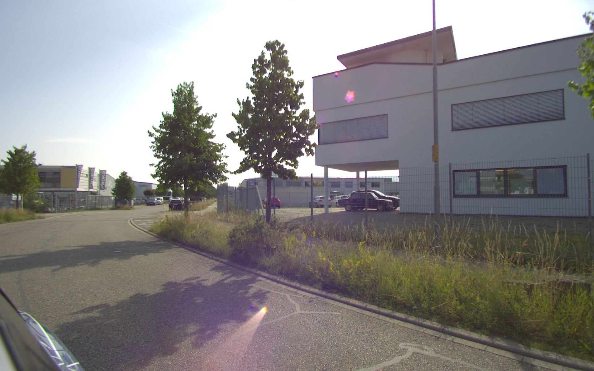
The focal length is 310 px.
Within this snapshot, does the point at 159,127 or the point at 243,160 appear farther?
the point at 159,127

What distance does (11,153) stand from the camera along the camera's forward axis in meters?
22.7

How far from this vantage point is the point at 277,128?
7.12 meters

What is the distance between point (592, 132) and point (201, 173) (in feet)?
61.0

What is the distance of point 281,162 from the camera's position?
25.4 ft

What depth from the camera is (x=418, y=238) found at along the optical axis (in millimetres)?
8574

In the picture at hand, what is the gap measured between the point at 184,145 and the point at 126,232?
5.59 metres

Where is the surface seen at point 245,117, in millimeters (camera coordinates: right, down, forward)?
(-1084, -1480, 7063)

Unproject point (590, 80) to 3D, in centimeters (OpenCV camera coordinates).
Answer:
(327, -111, 339)

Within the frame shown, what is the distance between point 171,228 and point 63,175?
207 ft

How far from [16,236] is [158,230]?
5.36 metres

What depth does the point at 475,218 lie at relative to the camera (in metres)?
15.9

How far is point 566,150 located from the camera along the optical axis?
15.6m

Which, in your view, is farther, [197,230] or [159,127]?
[159,127]

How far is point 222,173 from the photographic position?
12.2 metres

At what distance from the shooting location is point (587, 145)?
15.2 metres

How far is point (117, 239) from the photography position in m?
11.1

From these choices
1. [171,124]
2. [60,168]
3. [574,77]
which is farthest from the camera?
[60,168]

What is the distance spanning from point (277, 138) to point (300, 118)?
89 cm

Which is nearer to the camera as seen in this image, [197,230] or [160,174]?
[197,230]

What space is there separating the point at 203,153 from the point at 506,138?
631 inches

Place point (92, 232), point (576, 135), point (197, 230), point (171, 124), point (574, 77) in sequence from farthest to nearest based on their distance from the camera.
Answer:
point (576, 135) > point (92, 232) > point (171, 124) > point (197, 230) > point (574, 77)

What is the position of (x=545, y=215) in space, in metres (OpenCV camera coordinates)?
(12.51, 1.52, 15.27)
